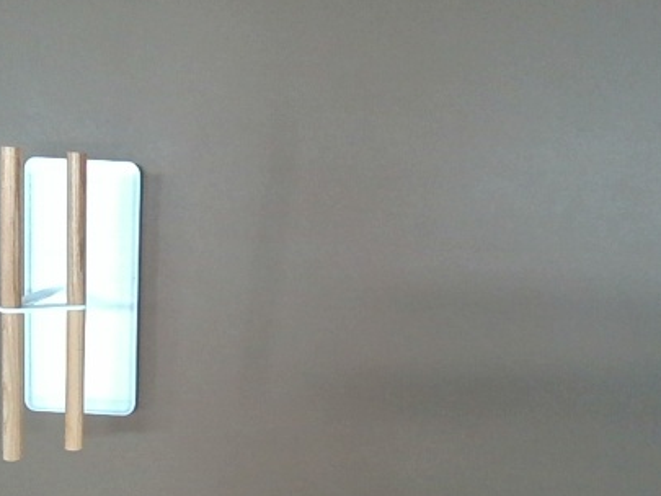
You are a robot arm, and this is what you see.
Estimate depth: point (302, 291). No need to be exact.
24 inches.

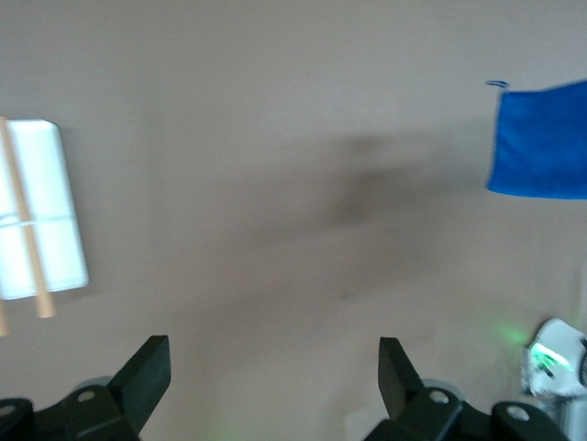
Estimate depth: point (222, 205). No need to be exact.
24 inches.

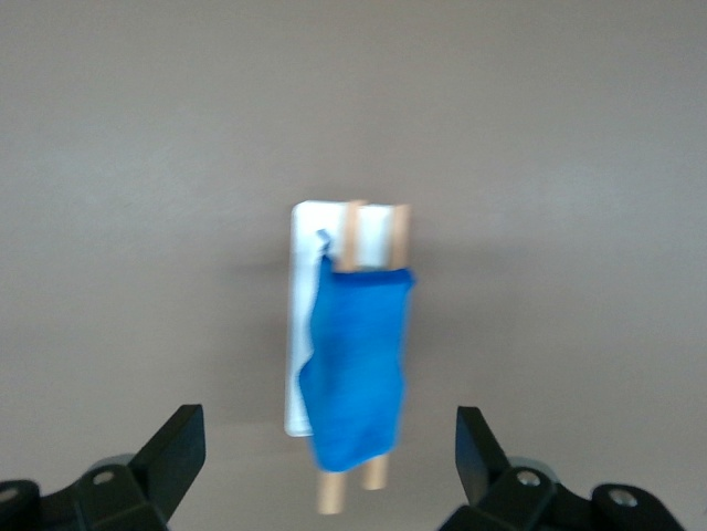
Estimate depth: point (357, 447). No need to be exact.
13 inches.

